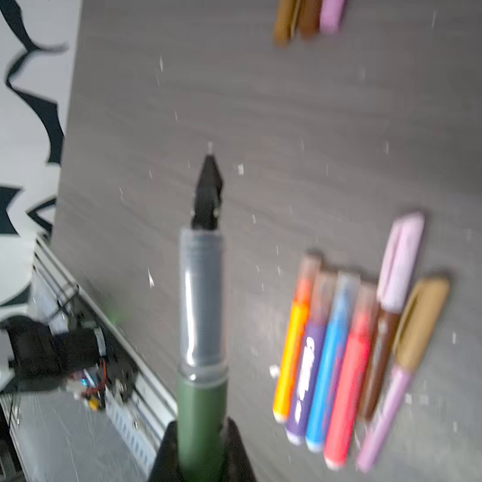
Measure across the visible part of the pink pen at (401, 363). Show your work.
Actual size ~ 13.9 cm
Edge pixels: (359, 470), (436, 277)
Size in pixels = sqrt((436 - 359)**2 + (470 - 277)**2) = 208 px
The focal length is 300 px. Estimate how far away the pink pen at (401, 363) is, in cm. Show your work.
Distance = focal length * actual size / size in pixels = 300 * 13.9 / 208 = 20.0 cm
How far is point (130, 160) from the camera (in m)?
0.412
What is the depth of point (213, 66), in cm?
30.6
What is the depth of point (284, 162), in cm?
25.7
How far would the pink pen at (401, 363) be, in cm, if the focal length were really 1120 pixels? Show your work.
Distance = focal length * actual size / size in pixels = 1120 * 13.9 / 208 = 74.8 cm
